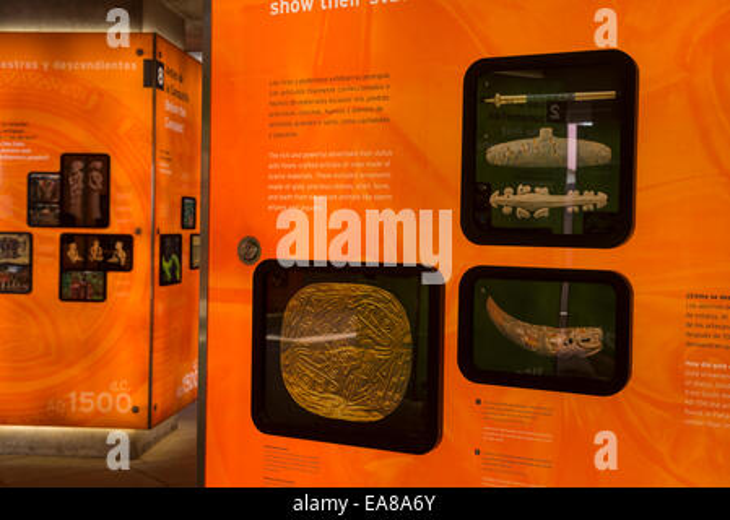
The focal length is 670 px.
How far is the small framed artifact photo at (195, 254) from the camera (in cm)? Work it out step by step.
Endpoints: (195, 234), (194, 269)
Actual size ~ 27.4 cm
Size in the image = sqrt((195 - 194)**2 + (269 - 234)**2) = 35 px
Depth = focal length * actual size / size in the image = 670 * 27.4 / 35 = 524.5 cm
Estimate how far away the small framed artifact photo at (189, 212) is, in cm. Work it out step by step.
Endpoints: (188, 196), (188, 229)
Actual size ~ 24.4 cm
Size in the image = 229 - 196 = 33 px
Depth = focal length * actual size / size in the image = 670 * 24.4 / 33 = 495.4 cm
